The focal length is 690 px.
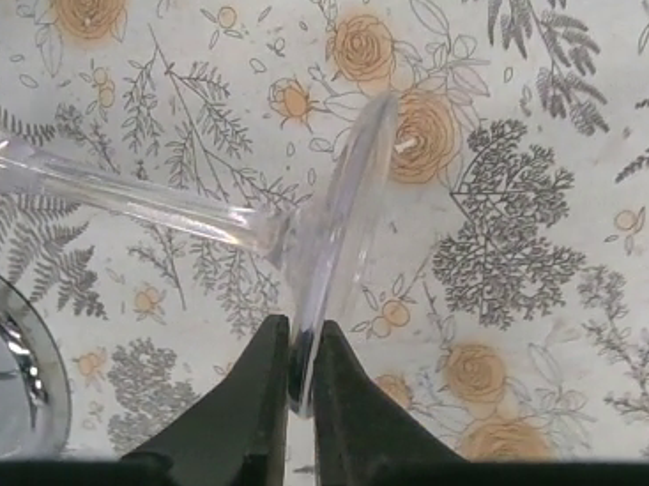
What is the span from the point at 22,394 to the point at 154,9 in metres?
0.223

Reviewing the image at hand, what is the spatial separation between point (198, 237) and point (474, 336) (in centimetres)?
13.9

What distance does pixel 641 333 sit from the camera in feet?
0.893

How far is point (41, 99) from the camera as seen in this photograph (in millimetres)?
354

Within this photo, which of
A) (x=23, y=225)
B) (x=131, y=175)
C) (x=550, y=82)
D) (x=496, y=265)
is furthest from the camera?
(x=23, y=225)

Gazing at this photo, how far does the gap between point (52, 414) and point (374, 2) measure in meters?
0.282

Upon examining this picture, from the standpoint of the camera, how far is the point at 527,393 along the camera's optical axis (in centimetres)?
29.4

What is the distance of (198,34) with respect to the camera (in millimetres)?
313

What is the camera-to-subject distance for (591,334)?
27.9 centimetres

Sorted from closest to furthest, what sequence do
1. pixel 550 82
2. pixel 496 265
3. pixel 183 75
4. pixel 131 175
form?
1. pixel 550 82
2. pixel 496 265
3. pixel 183 75
4. pixel 131 175

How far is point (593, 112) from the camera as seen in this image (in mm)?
261

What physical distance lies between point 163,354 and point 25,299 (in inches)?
3.72

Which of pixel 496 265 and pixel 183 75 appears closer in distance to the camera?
pixel 496 265

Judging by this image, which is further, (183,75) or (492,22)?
(183,75)

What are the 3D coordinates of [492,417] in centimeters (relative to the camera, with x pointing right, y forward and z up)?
(7.4, 30.2, -7.7)

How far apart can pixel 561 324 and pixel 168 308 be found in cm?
19.1

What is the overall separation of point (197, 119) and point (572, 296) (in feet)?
0.604

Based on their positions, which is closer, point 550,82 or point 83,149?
point 550,82

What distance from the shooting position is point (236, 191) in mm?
324

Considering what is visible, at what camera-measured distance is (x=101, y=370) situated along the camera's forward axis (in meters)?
0.379

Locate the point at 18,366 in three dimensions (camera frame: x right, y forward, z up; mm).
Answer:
(-170, 379, -69)

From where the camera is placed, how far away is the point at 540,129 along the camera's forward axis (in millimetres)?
269

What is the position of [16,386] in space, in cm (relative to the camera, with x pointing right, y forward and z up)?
(-17.3, 38.2, -8.0)
